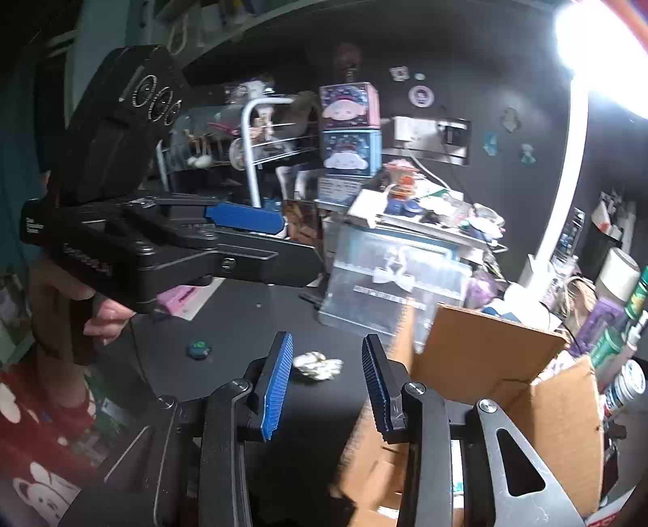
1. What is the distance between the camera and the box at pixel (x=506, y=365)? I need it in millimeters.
The box at pixel (x=506, y=365) sits 176mm from the camera.
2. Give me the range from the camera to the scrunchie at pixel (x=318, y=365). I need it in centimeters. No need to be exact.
The distance between the lens and the scrunchie at pixel (x=318, y=365) is 32cm.
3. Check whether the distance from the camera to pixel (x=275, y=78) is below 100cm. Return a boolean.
True
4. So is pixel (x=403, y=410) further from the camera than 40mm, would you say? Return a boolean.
True
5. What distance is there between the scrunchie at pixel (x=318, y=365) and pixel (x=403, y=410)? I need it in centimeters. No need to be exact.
In the real scene, the scrunchie at pixel (x=318, y=365) and pixel (x=403, y=410) are separated by 26cm, point to point.
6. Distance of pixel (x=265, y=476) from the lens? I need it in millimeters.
Looking through the camera, pixel (x=265, y=476) is about 217mm away.
